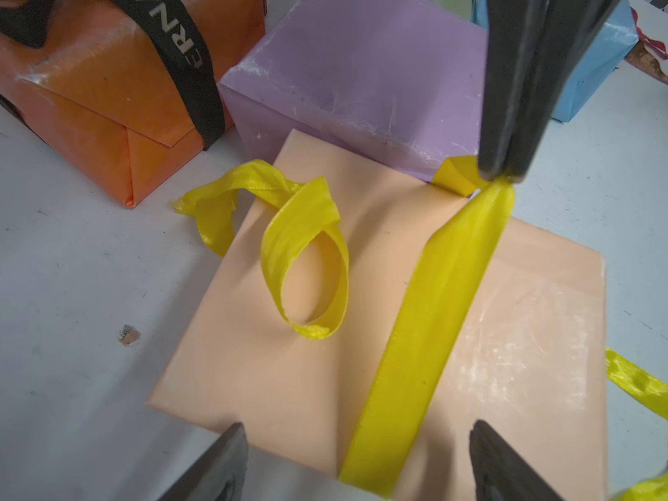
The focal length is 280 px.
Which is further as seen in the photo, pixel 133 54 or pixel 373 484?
pixel 133 54

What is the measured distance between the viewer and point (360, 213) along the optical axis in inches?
5.26

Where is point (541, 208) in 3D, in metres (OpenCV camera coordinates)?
(0.181, -0.034, 0.242)

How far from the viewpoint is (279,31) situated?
165 millimetres

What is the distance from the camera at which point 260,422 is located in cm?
9.5

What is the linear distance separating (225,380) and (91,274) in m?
0.131

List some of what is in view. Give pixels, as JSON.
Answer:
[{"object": "yellow ribbon", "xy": [433, 295]}]

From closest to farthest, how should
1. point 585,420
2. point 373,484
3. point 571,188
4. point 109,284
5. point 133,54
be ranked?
point 373,484
point 585,420
point 133,54
point 109,284
point 571,188

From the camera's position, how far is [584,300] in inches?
4.98

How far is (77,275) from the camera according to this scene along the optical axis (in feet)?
0.552

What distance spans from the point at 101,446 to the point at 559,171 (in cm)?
38.6

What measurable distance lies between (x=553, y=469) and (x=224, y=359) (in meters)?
0.127

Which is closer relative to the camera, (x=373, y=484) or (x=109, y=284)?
(x=373, y=484)

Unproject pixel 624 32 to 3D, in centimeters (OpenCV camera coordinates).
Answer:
(24.8, -17.5, 24.2)

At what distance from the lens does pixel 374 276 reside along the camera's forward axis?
0.398 ft

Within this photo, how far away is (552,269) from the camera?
0.131 metres

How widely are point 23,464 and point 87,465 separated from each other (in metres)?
0.028

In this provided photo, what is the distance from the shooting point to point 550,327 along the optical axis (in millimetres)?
120
